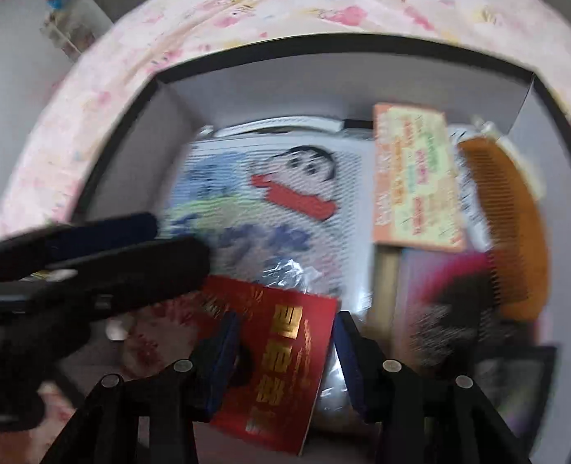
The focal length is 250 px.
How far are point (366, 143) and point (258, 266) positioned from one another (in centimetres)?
13.2

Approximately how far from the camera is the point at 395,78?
0.17m

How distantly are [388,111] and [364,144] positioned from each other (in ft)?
0.12

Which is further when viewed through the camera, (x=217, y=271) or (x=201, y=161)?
(x=201, y=161)

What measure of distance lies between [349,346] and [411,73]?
0.654 ft

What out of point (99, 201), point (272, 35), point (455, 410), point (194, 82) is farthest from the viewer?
point (272, 35)

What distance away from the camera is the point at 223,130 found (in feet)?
0.85

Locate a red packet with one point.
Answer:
[284, 365]

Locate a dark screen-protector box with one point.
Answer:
(445, 290)

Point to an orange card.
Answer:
[413,179]

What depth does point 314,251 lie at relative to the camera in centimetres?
17.4

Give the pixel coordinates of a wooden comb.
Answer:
(507,233)

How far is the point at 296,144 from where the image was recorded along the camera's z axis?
0.21 meters

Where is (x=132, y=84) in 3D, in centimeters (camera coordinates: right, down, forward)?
(-32.8, -32.6, 40.8)

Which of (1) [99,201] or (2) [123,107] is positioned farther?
(2) [123,107]

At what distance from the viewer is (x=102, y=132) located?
15.11 inches

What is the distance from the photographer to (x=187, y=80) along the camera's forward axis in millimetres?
209

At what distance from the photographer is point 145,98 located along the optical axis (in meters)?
0.20

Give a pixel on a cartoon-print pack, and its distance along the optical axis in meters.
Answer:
(272, 200), 0.197 meters

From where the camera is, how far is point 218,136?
0.26m

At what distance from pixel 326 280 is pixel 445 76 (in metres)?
0.19

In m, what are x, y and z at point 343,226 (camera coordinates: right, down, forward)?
(0.040, -0.004, 0.174)
